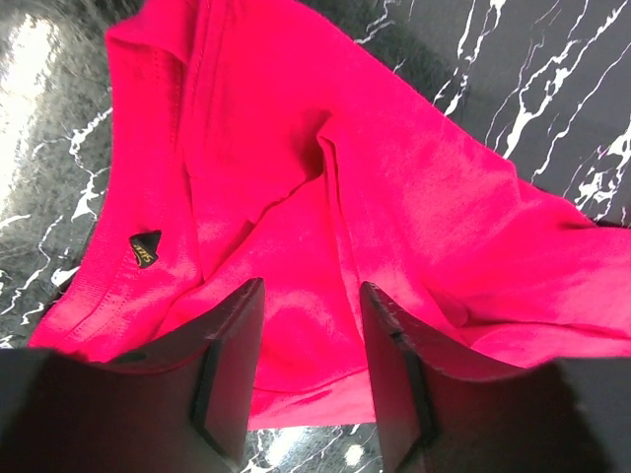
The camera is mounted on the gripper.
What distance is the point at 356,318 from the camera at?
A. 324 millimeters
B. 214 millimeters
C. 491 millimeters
B.
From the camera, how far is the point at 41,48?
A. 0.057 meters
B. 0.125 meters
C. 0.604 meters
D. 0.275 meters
B.
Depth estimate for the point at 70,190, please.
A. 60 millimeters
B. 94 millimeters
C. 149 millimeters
C.
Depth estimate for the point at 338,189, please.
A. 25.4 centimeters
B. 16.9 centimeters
B.
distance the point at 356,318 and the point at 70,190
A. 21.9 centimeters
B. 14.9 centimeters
B.
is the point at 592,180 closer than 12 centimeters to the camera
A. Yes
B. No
B.
